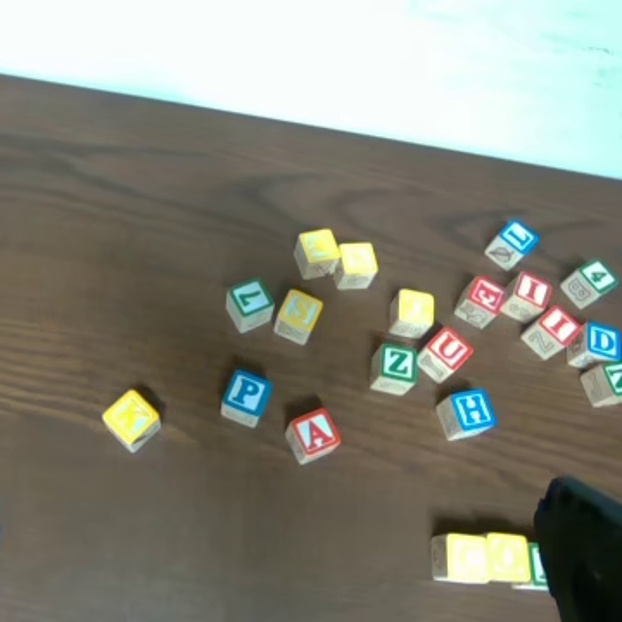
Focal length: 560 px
required vertical gripper shift to the yellow block at (510, 567), wrist frame: 0.260 metres down
required lateral move for the cube at (130, 417): left
the yellow block at (510, 567) lateral side relative to the gripper: right
the cube at (130, 417) camera depth: 0.407 metres
